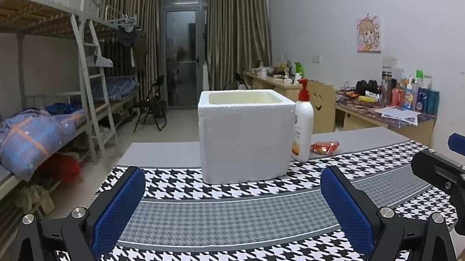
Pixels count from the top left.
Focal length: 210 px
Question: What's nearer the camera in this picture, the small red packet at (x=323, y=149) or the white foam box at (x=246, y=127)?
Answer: The white foam box, by the look of it.

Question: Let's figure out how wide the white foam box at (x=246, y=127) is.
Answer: Somewhere near 17.3 cm.

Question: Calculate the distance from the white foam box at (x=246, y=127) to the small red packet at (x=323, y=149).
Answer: I'd say 26.3 cm.

